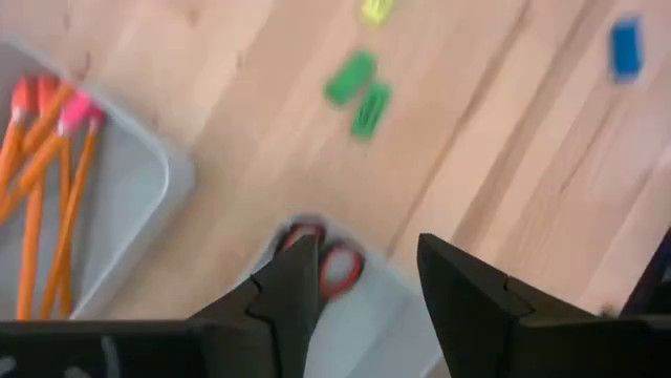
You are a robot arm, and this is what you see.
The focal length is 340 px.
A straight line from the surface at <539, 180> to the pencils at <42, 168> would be 402 mm long.
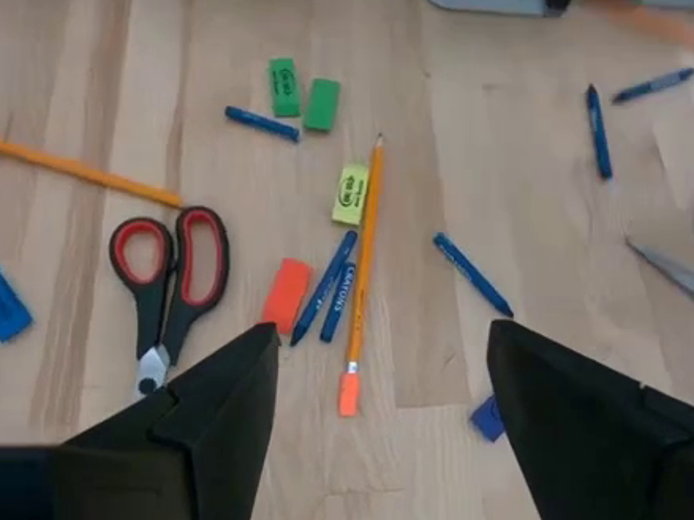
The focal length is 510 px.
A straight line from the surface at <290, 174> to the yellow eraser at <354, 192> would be 48 mm long.
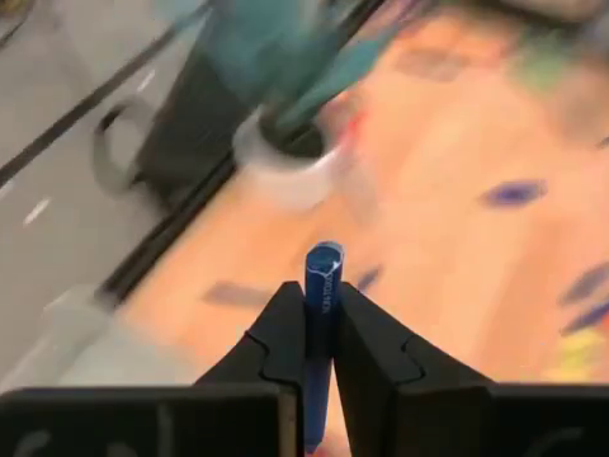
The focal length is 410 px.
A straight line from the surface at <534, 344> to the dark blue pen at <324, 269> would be 371 mm long.
